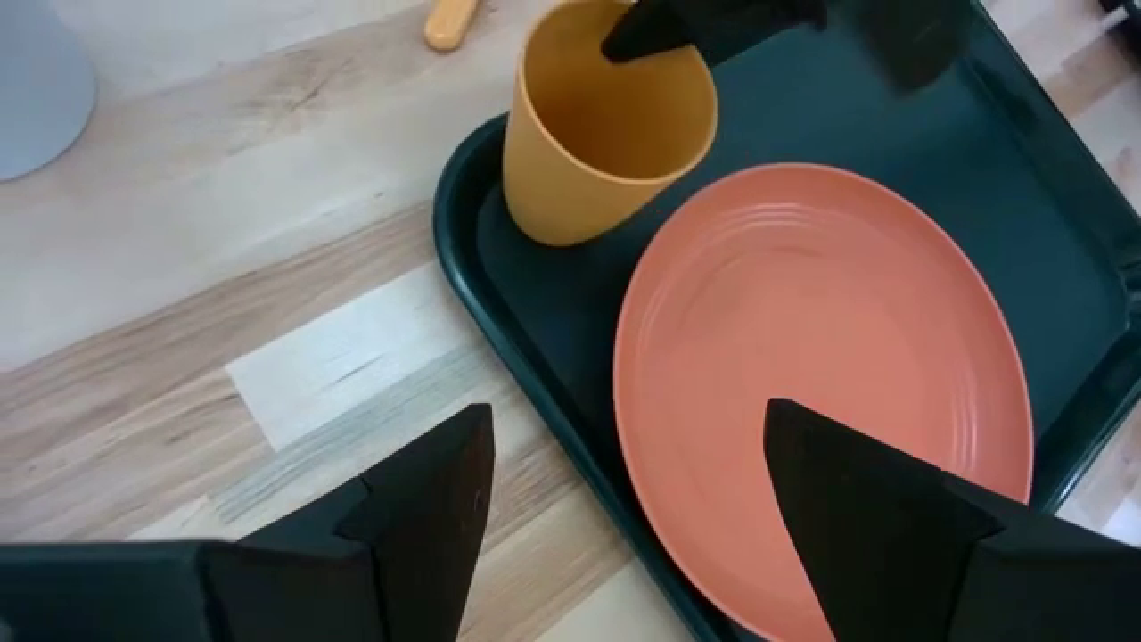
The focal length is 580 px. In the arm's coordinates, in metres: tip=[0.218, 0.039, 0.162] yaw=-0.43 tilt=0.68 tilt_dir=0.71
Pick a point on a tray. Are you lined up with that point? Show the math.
Tray: at (623, 518)
Spot straight below the gripper: (478, 462)
Error right in the picture ≈ 0.064 m
Error up in the picture ≈ -0.025 m
Picture right, in the arm's axes = (cos(yaw), sin(yaw)) = (cos(-0.43), sin(-0.43)) = (0.909, -0.417)
Picture up, in the arm's axes = (-sin(yaw), cos(yaw)) = (0.417, 0.909)
Move = error right × picture right + error up × picture up = 0.064 × (0.909, -0.417) + (-0.025) × (0.417, 0.909) = (0.048, -0.049) m
New position = tip + move = (0.218, 0.039) + (0.048, -0.049) = (0.266, -0.010) m
Distance to move = √(0.048² + (-0.049)²) = 0.069 m
Lined up (within 0.02 m)? 0.069 ≥ 0.02, so no
